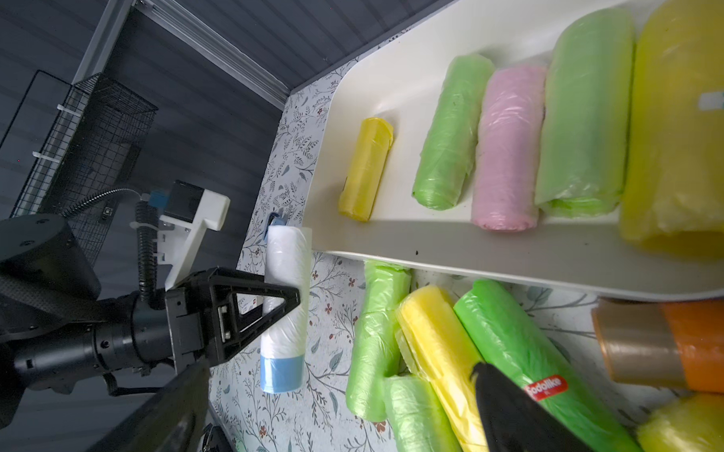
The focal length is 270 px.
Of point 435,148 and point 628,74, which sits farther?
point 435,148

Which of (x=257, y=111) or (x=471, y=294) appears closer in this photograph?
(x=471, y=294)

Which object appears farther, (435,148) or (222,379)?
(222,379)

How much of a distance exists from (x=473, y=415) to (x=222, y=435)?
1.611ft

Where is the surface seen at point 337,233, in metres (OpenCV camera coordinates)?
(-0.037, 0.010, 0.380)

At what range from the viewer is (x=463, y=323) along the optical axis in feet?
0.755

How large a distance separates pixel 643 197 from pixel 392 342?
8.16 inches

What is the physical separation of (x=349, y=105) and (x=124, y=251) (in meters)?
0.554

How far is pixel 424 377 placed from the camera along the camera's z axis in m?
0.228

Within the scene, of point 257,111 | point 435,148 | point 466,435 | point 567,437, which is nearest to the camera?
point 567,437

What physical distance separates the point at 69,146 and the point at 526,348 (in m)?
0.733

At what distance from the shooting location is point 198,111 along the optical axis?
624 mm

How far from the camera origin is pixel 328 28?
0.533m

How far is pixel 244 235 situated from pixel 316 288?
1.295ft

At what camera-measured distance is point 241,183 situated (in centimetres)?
70.5

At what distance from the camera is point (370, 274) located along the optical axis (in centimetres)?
29.8

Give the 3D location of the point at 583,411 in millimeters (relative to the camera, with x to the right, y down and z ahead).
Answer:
(132, 104, 170)

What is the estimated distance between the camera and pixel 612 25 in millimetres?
209

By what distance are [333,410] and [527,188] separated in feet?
1.031

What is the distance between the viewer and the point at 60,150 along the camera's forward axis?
447 millimetres

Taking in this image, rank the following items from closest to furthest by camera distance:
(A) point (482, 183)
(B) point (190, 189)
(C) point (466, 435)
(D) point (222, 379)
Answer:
(C) point (466, 435)
(B) point (190, 189)
(A) point (482, 183)
(D) point (222, 379)

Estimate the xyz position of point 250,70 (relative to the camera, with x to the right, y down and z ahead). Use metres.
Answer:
(-0.293, -0.380, 0.683)

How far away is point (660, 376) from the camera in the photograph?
0.505 feet
